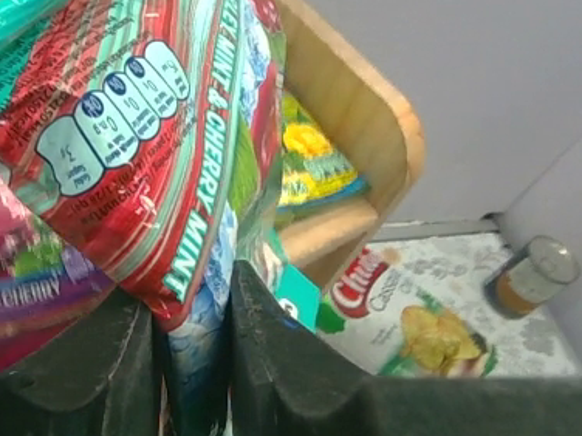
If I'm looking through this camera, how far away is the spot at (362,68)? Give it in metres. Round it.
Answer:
about 0.31 m
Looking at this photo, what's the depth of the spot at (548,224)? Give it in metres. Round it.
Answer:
about 1.01 m
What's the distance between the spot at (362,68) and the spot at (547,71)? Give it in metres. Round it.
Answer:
about 0.55 m
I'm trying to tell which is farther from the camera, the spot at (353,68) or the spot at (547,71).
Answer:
the spot at (547,71)
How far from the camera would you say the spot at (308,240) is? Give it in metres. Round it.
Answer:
about 0.30 m
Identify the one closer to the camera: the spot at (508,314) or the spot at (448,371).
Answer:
the spot at (448,371)
